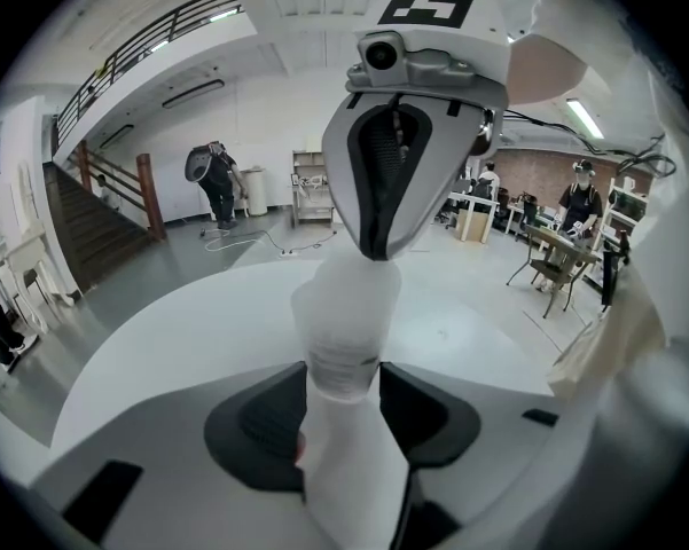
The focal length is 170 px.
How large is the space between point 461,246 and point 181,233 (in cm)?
438.4

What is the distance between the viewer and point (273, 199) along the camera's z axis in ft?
9.514

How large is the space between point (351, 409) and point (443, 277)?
1849 mm

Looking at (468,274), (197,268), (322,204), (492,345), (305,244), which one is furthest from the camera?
(322,204)

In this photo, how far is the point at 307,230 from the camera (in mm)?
2738

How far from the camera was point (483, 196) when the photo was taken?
2.590 meters

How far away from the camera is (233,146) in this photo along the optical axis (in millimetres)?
2274

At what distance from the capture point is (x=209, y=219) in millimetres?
2676

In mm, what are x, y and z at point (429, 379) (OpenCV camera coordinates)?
(39, 48, 67)

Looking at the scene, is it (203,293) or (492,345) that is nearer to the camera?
(492,345)

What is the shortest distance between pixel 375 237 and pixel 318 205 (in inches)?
121.41

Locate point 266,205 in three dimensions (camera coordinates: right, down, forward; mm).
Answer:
(-1435, -1295, 2922)

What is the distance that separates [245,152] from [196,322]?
3471 mm

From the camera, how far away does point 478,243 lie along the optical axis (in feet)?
8.698

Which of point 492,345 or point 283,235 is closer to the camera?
point 492,345

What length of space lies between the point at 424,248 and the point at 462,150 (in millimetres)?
2474

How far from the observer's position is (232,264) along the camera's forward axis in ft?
3.930

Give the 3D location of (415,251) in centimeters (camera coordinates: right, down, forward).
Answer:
(93.3, -31.2, 217.7)

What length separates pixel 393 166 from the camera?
0.331ft

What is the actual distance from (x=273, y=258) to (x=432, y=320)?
1.919m

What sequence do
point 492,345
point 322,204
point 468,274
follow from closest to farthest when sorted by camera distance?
1. point 492,345
2. point 468,274
3. point 322,204

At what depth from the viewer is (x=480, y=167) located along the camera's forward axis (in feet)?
8.907

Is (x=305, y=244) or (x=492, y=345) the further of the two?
(x=305, y=244)
